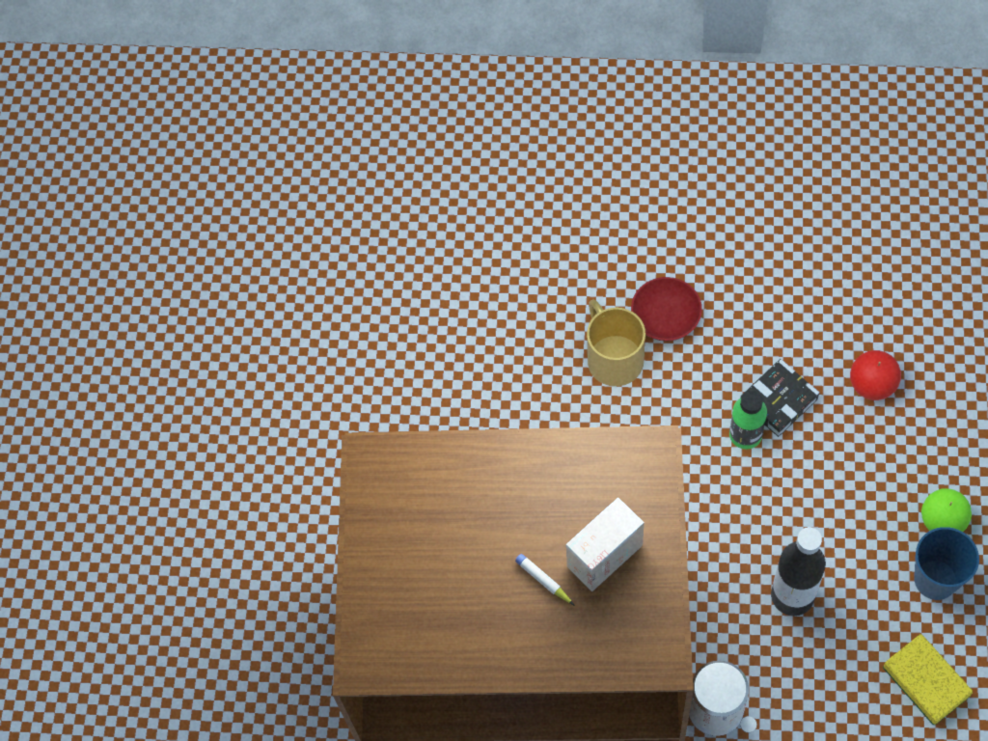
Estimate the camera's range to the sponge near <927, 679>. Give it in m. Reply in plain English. Looks like 2.50 meters.
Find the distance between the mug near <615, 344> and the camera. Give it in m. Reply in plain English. Roughly 2.75 meters.
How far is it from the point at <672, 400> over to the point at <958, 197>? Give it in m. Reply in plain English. About 0.55 meters.
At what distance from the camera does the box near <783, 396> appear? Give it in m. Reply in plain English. Its depth is about 2.68 meters.
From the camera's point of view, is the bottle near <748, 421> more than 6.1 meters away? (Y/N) N.
